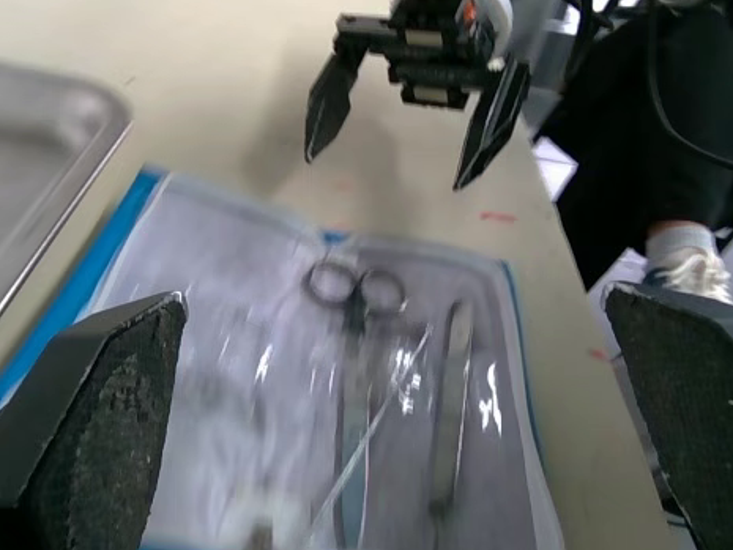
Q1. Tell me the distance between the camera and the point at (19, 85). (Unit: centimeters) Answer in JSON.
A1. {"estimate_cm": 33.4}

Q2. Tell me the distance between the camera and the point at (487, 391). (Unit: centimeters) Answer in JSON.
A2. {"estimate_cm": 23.7}

Q3. Tell me the distance between the camera and the scissors at (353, 341). (Unit: centimeters) Answer in JSON.
A3. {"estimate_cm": 24.5}

Q4. Tell me the distance between the camera and the point at (432, 312). (Unit: centimeters) Answer in JSON.
A4. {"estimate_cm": 26.3}

Q5. Tell me the distance between the camera and the point at (454, 412). (Unit: centimeters) Answer in JSON.
A5. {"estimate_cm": 22.7}

Q6. Tell me the distance between the camera and the point at (48, 193). (Unit: centimeters) Answer in JSON.
A6. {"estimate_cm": 28.7}

Q7. Using depth, how far is the scissors at (353, 341) from the point at (66, 401) in centimeters? Answer in JSON.
A7. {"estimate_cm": 18.5}

Q8. What depth would a depth sensor at the camera report for the point at (66, 401) in centimeters? Answer in JSON.
A8. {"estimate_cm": 6.2}

